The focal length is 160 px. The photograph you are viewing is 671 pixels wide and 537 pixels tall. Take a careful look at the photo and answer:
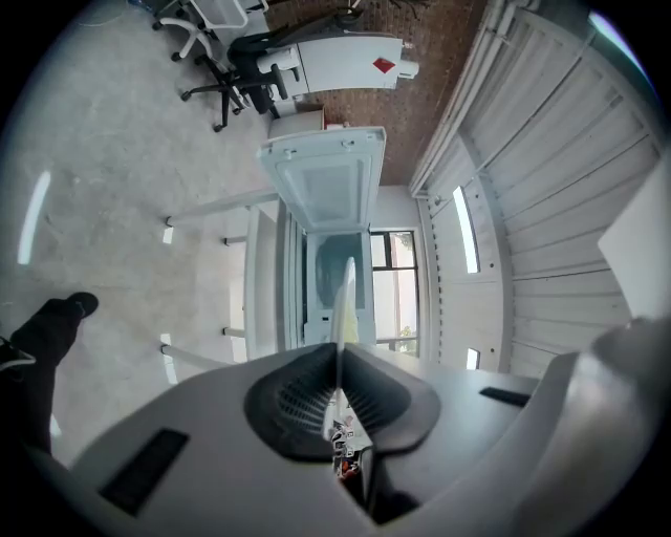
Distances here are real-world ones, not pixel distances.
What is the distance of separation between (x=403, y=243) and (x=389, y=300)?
1.286m

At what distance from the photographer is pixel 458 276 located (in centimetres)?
225.1

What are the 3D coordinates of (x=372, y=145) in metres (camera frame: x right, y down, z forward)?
(0.060, -0.203, 0.223)

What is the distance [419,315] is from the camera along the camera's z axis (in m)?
3.079

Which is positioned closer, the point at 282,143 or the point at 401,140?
the point at 282,143

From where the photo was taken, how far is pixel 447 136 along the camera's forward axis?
4.972 feet

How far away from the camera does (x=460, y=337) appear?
2.102m

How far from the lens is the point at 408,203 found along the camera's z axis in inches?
126.60

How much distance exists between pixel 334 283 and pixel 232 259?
954 millimetres

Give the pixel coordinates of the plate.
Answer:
(344, 299)

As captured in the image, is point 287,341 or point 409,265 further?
point 409,265

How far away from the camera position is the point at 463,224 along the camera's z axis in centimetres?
160.2

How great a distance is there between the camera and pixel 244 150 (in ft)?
3.685

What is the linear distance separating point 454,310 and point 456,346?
63.6 cm

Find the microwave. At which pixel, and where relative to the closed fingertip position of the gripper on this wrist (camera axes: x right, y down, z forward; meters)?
[342, 246], offset (0.011, -0.119, 0.420)

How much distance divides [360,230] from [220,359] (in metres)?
1.176

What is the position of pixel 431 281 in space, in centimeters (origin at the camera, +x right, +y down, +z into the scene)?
(190.8, 30.7, 290.5)

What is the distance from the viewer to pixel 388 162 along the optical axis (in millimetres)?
2571

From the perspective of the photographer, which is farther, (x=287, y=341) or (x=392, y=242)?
(x=392, y=242)
